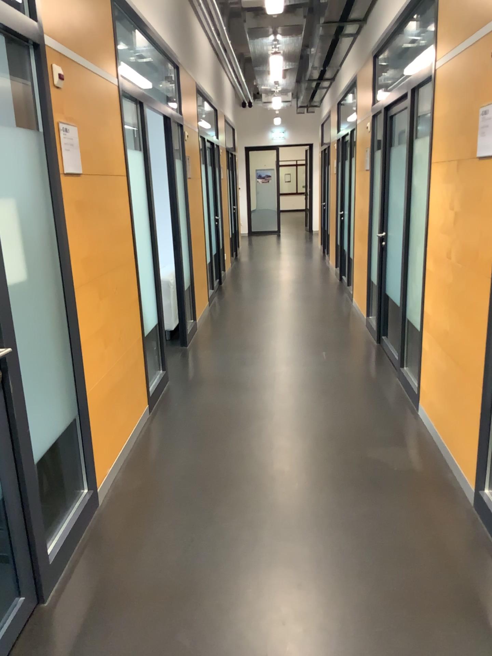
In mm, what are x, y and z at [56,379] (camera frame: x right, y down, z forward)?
(-790, 245, 2273)

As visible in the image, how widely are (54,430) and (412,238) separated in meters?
2.62

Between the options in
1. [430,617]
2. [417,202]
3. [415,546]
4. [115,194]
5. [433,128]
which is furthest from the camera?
[417,202]

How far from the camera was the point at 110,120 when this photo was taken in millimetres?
2852

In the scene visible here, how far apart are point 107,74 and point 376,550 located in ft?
8.66

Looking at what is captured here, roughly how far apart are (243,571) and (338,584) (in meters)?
0.38

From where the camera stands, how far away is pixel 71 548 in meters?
2.33

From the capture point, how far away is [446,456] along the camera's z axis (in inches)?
114

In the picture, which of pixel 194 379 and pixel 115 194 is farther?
pixel 194 379

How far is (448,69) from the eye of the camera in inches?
101

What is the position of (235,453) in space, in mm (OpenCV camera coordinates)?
(-53, 768, 3137)

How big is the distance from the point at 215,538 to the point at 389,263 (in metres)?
2.65

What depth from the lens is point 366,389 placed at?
3982 millimetres

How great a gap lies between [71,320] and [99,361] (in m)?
0.42

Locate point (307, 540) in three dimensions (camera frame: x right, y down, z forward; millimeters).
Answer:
(271, 952, 2350)

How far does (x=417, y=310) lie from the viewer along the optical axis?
11.9 ft

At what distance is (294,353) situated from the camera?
486 centimetres

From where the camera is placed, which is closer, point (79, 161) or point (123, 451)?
point (79, 161)

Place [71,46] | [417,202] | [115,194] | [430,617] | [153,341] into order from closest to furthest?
[430,617] → [71,46] → [115,194] → [417,202] → [153,341]

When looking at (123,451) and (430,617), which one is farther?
(123,451)

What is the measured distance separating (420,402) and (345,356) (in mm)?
1705

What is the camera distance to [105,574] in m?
2.19

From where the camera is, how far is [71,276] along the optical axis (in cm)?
240
